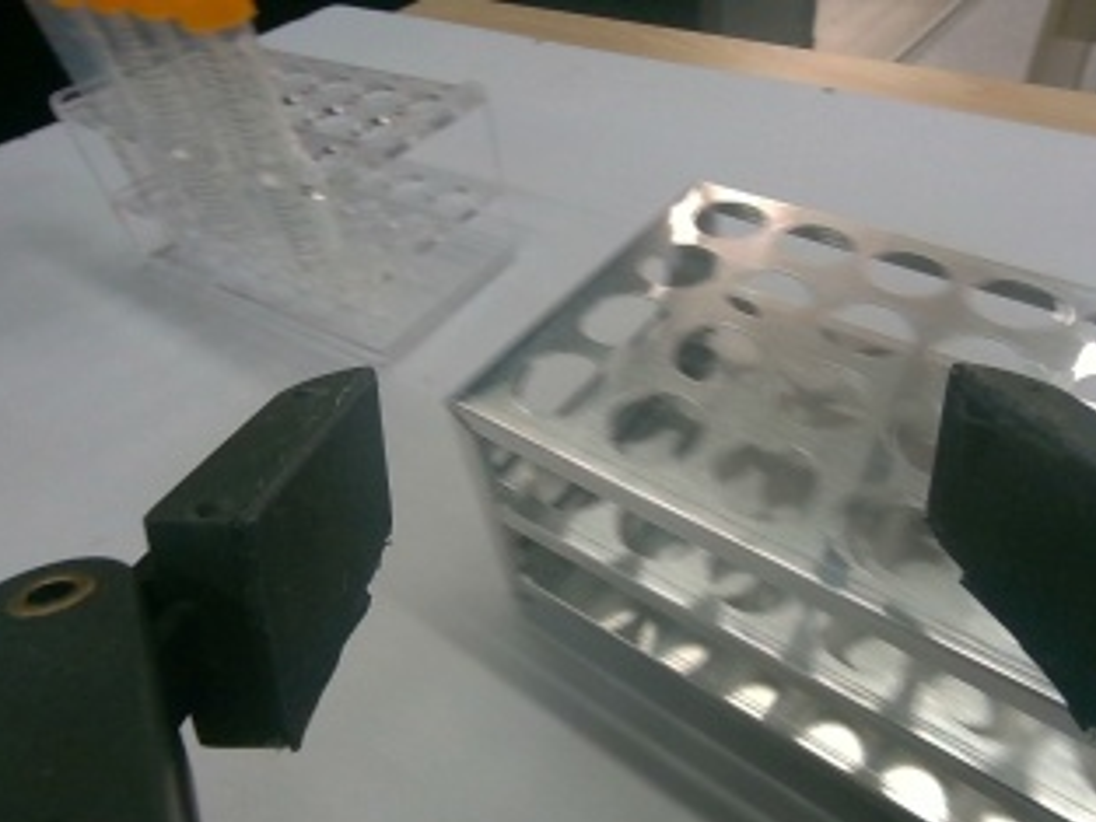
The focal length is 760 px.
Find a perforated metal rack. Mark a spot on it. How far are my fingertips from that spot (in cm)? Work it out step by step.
Where the fingertips would meet: pixel (665, 464), depth ≈ 11.2 cm
Perforated metal rack: pixel (702, 424), depth ≈ 14.7 cm
Forward = object depth − fingertip depth = 14.7 − 11.2 = 3.5 cm
Right of the fingertips ≈ 1.0 cm
Down from the fingertips ≈ -0.5 cm
Straight-line distance = √(forward² + right² + down²) = √(3.5² + 1.0² + (-0.5)²) = 3.7 cm
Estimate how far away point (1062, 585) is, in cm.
8.0
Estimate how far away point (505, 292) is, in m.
0.30
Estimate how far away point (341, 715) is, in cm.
18.8
